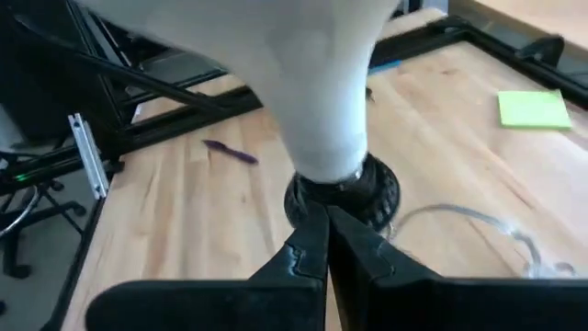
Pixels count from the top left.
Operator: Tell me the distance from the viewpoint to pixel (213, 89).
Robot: 68.7cm
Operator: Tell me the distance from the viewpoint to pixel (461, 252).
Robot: 30.8cm
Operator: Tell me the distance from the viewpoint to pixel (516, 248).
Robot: 29.8cm
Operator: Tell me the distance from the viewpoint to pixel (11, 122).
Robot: 225.9cm
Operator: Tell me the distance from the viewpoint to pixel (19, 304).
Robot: 132.6cm
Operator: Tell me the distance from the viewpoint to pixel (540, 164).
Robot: 35.7cm
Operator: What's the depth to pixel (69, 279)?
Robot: 40.3cm
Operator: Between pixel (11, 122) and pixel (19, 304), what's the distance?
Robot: 164.1cm
